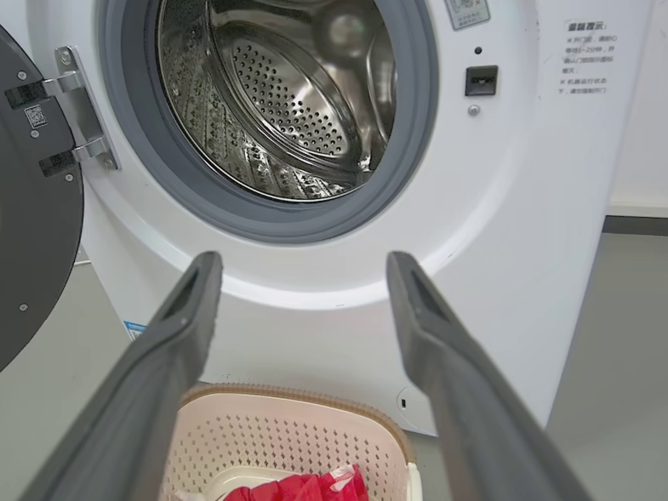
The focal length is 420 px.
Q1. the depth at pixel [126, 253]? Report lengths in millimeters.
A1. I'd estimate 549 millimeters.

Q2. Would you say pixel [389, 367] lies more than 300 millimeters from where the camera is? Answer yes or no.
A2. Yes

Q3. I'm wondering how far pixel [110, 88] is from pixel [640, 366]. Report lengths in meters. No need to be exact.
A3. roughly 0.83 meters

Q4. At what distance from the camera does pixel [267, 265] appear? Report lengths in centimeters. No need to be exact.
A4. Maybe 51 centimeters.

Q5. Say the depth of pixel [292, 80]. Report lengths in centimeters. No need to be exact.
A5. It's roughly 75 centimeters from the lens.

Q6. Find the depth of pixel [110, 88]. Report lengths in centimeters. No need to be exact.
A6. About 43 centimeters.

